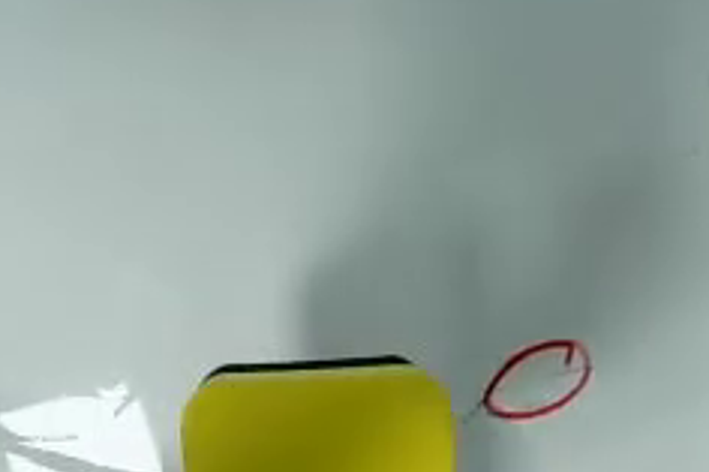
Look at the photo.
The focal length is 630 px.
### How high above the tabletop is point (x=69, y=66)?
0 millimetres

